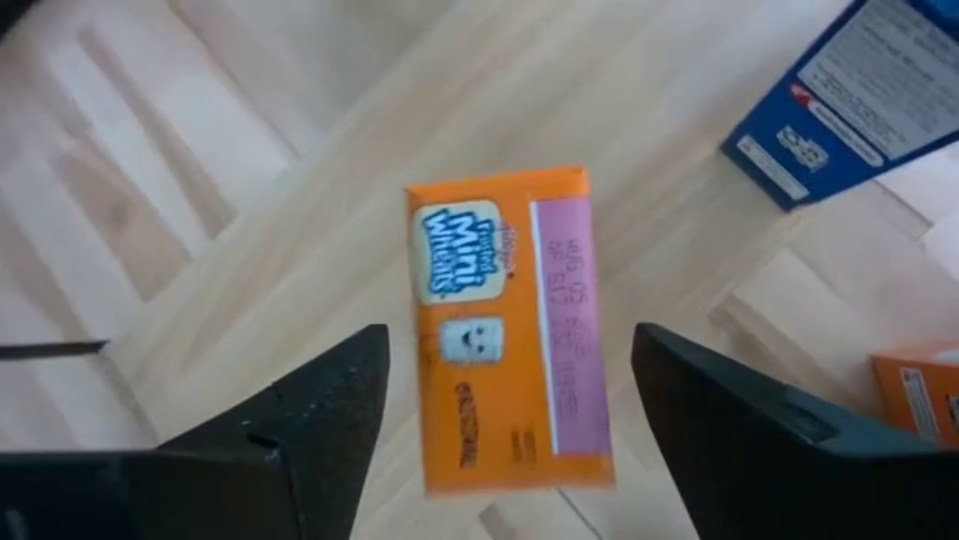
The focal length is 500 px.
Side of the blue box near (857, 113) the gripper is on (as seen in the image): left
The blue box near (857, 113) is placed, relative to the orange cereal box near (514, 411), to the right in this shot.
The orange cereal box near (514, 411) is the target; the vertical direction the blue box near (857, 113) needs to travel in the image is down.
